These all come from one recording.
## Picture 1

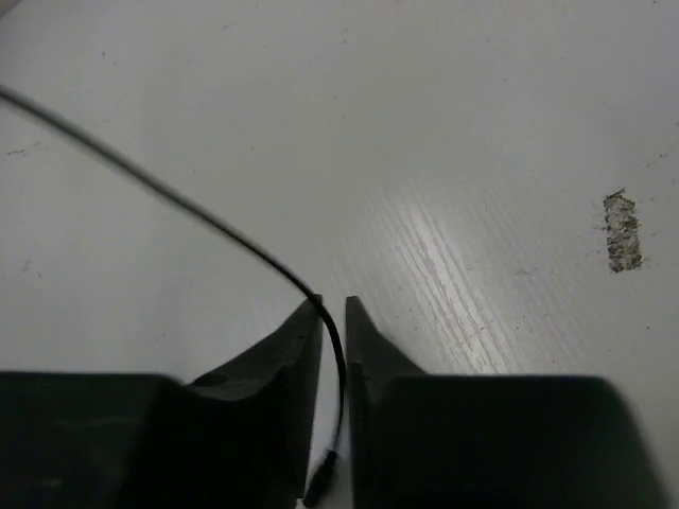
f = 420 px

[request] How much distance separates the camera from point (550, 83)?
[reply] Relative to the camera, point (550, 83) sits at a depth of 0.177 m.
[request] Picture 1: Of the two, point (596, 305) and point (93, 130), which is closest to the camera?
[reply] Of point (596, 305) and point (93, 130), the camera is closer to point (596, 305).
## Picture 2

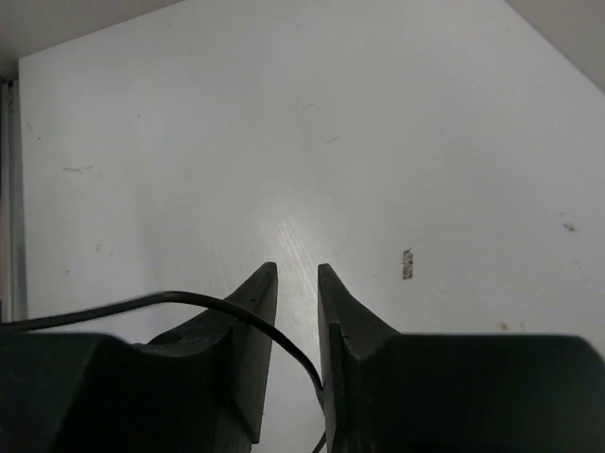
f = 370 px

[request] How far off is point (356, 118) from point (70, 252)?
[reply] Point (356, 118) lies at a distance from point (70, 252) of about 0.367 m.
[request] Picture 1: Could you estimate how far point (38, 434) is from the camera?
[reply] From the lens, point (38, 434) is about 0.031 m away.
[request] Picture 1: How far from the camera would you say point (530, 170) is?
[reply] From the lens, point (530, 170) is about 0.166 m away.
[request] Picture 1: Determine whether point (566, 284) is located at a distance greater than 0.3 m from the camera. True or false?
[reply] False.
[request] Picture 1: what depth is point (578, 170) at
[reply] The distance between the lens and point (578, 170) is 0.159 m.
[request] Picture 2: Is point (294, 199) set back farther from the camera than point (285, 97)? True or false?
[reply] False.
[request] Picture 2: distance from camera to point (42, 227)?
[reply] Relative to the camera, point (42, 227) sits at a depth of 0.433 m.
